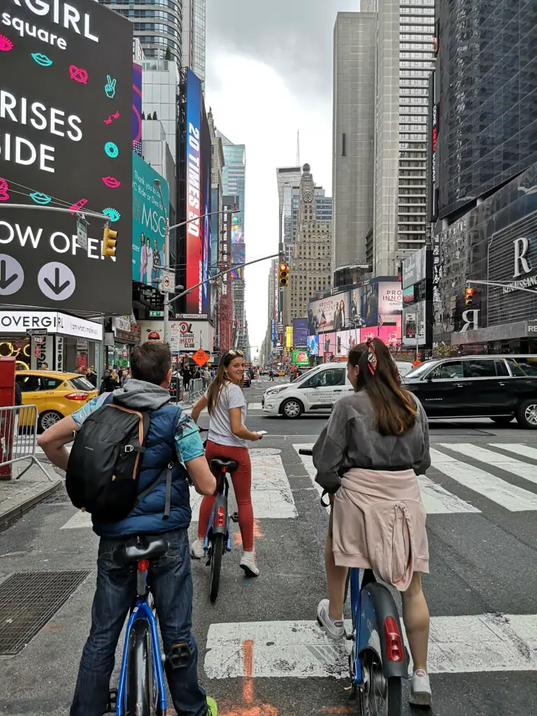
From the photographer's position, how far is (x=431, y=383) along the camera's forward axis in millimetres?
14859

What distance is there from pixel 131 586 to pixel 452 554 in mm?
3689

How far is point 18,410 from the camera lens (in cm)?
850

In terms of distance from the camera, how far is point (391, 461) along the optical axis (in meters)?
2.76

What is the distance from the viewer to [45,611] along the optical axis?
161 inches

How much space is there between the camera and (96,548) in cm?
552

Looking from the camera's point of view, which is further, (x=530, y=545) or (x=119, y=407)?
(x=530, y=545)

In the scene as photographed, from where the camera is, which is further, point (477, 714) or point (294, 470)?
point (294, 470)

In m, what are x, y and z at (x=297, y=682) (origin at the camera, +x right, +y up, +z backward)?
(0.16, -1.83, -3.11)

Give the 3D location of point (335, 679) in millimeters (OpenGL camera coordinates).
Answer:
(386, -1838, -3154)

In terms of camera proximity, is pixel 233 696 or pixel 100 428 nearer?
pixel 100 428

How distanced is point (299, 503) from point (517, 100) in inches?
2759

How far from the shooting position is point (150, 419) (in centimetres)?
242

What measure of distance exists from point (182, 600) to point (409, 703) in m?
1.39

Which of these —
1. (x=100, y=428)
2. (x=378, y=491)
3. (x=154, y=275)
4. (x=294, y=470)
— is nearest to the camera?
(x=100, y=428)

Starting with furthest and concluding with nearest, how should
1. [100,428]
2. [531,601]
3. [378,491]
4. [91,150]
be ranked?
1. [91,150]
2. [531,601]
3. [378,491]
4. [100,428]

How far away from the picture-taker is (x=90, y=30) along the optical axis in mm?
31344

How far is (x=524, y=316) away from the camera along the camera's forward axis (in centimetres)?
5281

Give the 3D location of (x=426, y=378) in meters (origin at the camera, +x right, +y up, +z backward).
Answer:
(4.29, -0.56, -14.92)

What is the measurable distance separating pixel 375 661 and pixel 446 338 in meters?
77.9

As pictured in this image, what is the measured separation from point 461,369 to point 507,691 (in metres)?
12.8

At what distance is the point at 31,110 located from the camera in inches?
1119

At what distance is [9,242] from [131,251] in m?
7.13
